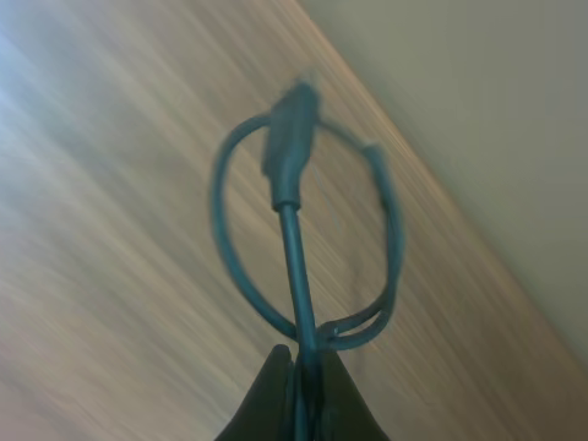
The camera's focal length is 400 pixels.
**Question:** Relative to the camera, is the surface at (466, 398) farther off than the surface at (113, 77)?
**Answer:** yep

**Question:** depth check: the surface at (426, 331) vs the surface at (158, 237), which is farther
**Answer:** the surface at (426, 331)

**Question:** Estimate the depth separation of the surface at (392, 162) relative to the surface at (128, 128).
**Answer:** 4.1 inches

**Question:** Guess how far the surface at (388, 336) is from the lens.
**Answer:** 12.5 inches

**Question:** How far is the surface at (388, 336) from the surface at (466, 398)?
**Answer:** 4.0 inches

